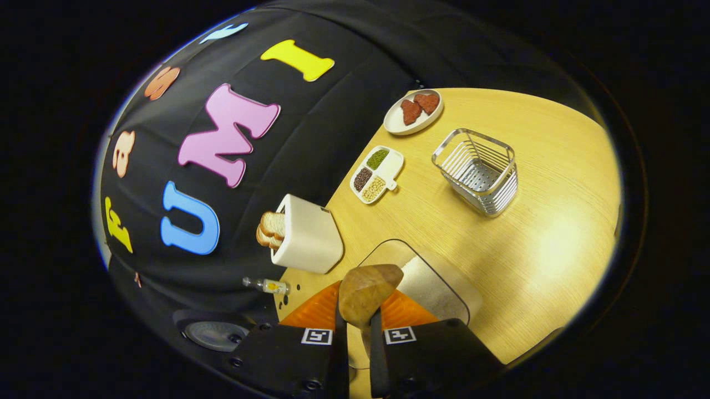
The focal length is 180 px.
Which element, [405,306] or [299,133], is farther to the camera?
[299,133]

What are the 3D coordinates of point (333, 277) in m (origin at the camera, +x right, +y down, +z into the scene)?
(-0.061, 0.227, 0.451)

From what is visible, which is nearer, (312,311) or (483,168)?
(312,311)

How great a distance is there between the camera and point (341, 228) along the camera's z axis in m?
0.51

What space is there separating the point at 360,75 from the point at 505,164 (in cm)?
72.6

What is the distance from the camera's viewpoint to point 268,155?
58.2 cm

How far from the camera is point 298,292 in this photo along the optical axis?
56.6 cm

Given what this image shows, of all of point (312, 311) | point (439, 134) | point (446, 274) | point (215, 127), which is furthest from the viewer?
point (215, 127)

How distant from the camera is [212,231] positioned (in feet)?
1.85

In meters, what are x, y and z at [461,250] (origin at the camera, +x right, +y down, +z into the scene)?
(0.162, 0.079, 0.231)

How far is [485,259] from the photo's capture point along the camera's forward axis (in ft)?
0.64

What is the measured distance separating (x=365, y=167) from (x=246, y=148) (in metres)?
0.44

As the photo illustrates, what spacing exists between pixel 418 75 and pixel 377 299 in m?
1.03

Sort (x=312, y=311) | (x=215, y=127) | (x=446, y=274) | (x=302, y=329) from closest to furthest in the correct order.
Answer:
(x=302, y=329) → (x=312, y=311) → (x=446, y=274) → (x=215, y=127)

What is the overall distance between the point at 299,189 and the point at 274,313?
0.91 meters

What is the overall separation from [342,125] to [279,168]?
31.4 cm

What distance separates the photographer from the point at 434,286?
0.22m

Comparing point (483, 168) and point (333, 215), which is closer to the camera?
point (483, 168)

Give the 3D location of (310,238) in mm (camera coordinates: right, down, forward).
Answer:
(-102, 86, 389)

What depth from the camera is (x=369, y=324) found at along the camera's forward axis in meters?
0.08

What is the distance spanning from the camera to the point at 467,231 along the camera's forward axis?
23.6 centimetres

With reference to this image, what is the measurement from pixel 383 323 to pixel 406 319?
13mm

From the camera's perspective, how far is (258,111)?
0.50 m
